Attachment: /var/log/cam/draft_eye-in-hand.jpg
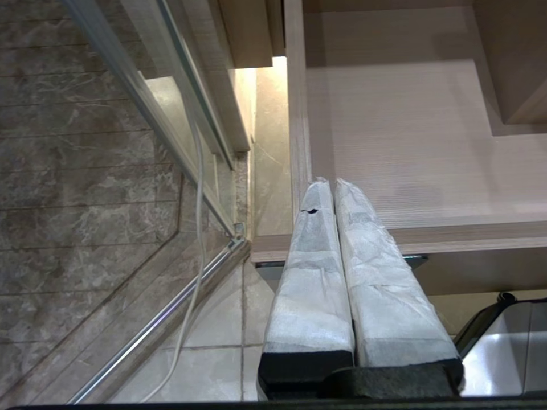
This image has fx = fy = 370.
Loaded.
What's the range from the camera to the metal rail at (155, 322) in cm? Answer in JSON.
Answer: {"estimate_cm": 60.3}
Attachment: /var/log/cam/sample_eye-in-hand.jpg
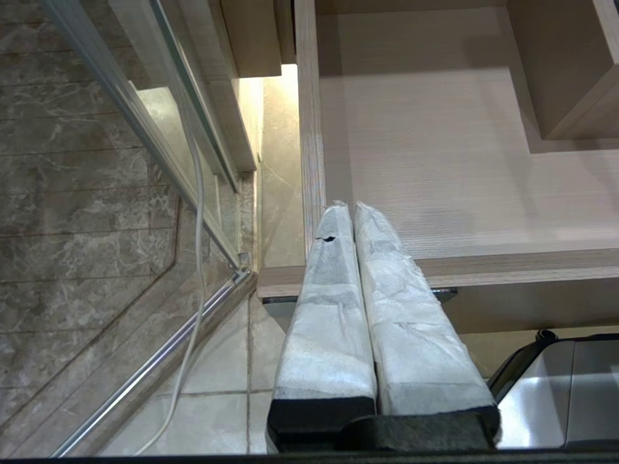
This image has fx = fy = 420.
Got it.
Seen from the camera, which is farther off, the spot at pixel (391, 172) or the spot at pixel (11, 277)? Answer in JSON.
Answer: {"estimate": "spot at pixel (11, 277)"}
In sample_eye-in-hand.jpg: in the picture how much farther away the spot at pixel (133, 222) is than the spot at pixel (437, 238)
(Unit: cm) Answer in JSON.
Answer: {"estimate_cm": 27.7}
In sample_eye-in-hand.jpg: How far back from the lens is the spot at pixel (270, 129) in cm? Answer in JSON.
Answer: {"estimate_cm": 80.3}
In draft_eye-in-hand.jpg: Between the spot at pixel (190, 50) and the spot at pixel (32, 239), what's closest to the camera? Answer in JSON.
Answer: {"estimate": "spot at pixel (190, 50)"}
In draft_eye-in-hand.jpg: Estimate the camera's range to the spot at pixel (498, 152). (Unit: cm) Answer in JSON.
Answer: {"estimate_cm": 43.4}
